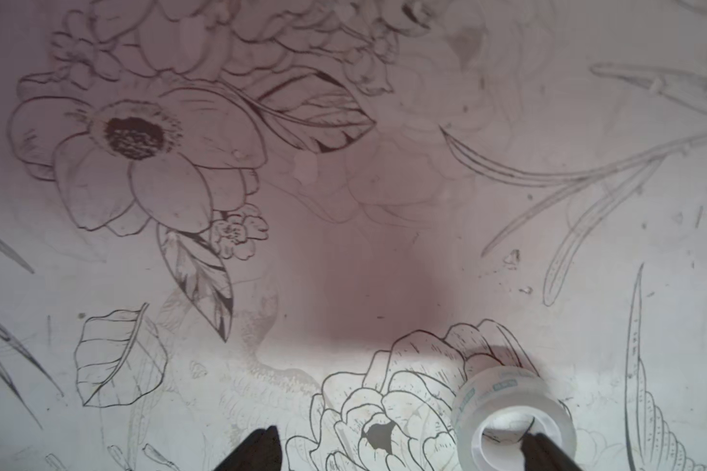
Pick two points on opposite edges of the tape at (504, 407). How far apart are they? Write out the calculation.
Actual span ≈ 4.5 cm
Edges: (461, 467), (549, 394)
Span in the image = √((549 − 461)² + (467 − 394)²) = 114 px
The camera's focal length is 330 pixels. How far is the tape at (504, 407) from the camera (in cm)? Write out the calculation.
Depth = focal length × actual span ÷ span in the image = 330 × 4.5 ÷ 114 = 13.0 cm
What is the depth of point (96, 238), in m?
0.13
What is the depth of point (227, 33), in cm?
11.6
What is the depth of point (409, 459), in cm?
15.0
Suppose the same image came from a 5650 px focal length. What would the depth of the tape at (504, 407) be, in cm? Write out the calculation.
Depth = focal length × actual span ÷ span in the image = 5650 × 4.5 ÷ 114 = 223.0 cm
